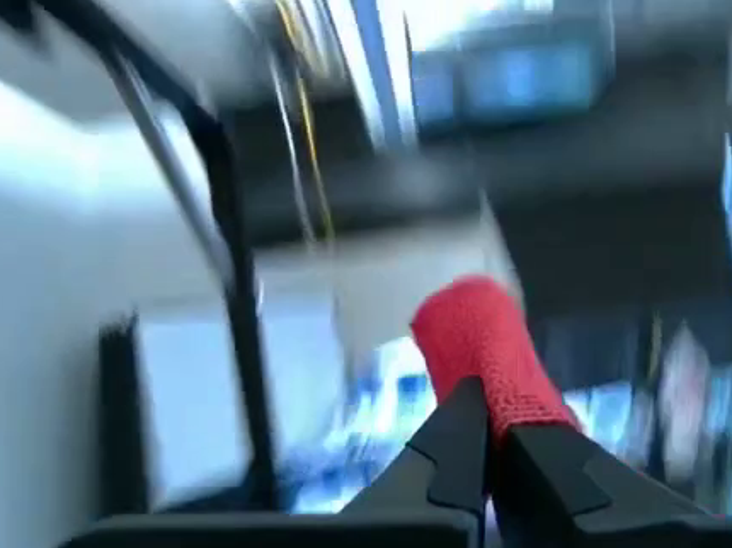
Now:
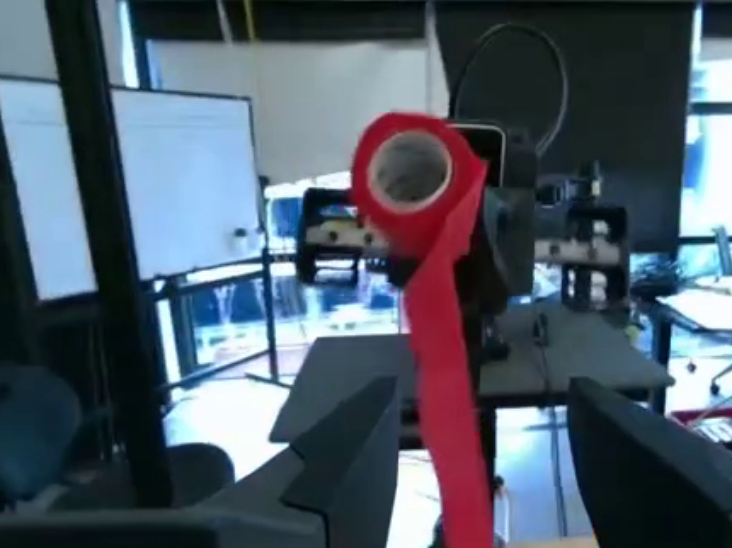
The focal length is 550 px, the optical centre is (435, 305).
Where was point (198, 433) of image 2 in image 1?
out of view
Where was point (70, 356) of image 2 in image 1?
hidden
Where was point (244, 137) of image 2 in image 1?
[332, 329]
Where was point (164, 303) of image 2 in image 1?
hidden
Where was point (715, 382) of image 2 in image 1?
out of view
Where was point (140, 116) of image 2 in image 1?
hidden
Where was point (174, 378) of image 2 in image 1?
out of view
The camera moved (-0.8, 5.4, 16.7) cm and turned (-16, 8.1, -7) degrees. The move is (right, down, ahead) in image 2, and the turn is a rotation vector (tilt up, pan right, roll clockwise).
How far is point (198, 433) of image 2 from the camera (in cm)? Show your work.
Same point in image 1: out of view, so can't triangulate
Estimated depth: about 298.1 cm
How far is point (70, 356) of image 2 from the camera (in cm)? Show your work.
Same point in image 1: hidden, so can't triangulate
Estimated depth: about 259.7 cm
